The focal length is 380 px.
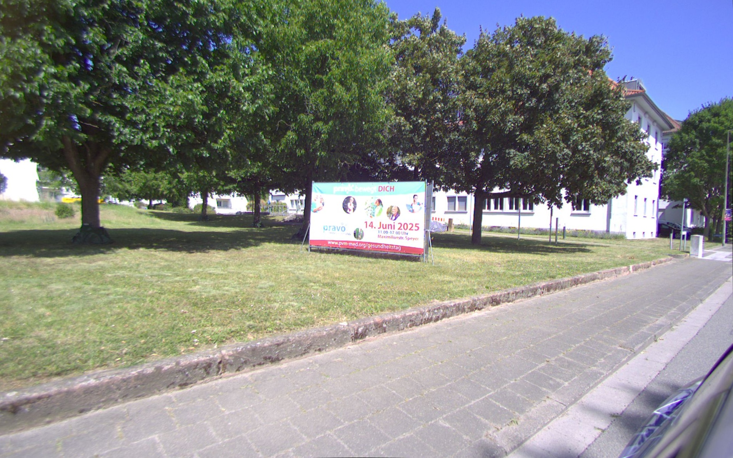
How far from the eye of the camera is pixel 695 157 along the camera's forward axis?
32.9 metres

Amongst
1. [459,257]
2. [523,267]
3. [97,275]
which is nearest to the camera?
[97,275]

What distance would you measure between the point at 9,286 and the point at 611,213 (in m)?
33.6

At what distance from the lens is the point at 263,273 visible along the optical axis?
710 centimetres

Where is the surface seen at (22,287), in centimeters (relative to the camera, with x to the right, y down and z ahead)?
(-450, 80, 502)

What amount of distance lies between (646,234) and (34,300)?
3957 cm

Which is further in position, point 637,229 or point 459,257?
point 637,229

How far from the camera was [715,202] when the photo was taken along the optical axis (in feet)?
115

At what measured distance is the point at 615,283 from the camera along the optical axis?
28.5 feet

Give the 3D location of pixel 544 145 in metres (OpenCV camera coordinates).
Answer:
(6.03, -2.52, 12.51)

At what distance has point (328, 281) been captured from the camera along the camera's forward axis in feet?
21.1

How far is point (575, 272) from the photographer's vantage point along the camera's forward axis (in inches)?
339

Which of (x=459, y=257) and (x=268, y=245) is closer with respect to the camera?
(x=459, y=257)

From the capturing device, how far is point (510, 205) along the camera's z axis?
114 ft

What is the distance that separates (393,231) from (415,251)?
0.77 meters

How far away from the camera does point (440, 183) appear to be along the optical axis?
1669 centimetres

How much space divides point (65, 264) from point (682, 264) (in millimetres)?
17849

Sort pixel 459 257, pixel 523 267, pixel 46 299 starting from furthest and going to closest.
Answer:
pixel 459 257 → pixel 523 267 → pixel 46 299

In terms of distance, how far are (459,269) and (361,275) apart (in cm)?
244

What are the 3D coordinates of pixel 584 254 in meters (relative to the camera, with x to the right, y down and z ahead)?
(7.94, 1.02, 13.53)

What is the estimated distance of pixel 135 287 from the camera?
5.22 metres

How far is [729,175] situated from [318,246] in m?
38.3

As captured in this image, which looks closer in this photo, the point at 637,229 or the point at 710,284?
the point at 710,284
